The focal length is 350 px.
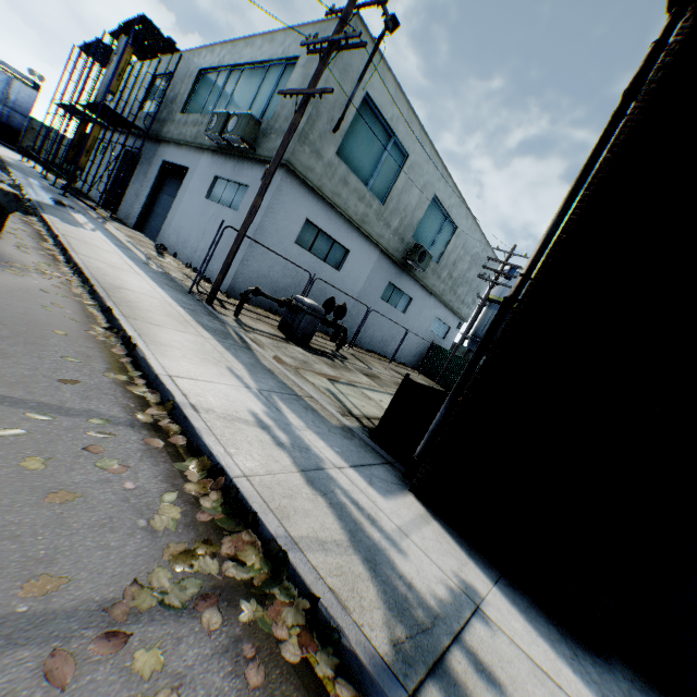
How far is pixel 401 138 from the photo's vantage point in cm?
1443

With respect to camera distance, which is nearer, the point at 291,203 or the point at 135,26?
the point at 291,203

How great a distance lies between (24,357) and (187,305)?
16.1ft

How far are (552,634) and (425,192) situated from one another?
1721cm

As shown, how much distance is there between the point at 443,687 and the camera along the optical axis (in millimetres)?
2088

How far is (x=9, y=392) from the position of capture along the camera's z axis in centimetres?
288

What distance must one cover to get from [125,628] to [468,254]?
23719mm

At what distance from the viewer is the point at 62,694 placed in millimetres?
1423

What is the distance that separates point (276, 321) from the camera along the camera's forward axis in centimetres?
1291

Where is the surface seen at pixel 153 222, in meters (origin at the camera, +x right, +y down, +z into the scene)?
(-10.17, -6.54, 18.12)

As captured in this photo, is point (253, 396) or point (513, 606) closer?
point (513, 606)

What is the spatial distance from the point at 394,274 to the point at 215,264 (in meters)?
9.18

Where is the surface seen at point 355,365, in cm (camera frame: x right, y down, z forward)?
(26, 61, 1265)

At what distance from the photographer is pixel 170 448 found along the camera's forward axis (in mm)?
3252

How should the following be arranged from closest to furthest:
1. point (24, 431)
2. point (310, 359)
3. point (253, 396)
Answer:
point (24, 431) < point (253, 396) < point (310, 359)

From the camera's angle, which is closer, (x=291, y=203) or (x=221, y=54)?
(x=291, y=203)

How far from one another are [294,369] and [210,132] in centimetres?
1162

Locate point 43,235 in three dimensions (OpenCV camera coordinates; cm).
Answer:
(-733, -270, 836)

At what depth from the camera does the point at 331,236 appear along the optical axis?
14.5 meters

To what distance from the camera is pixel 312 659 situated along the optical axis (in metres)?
2.07

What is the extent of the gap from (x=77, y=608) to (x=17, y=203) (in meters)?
8.43

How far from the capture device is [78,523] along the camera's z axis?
2.13 metres

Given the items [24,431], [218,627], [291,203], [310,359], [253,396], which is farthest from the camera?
[291,203]
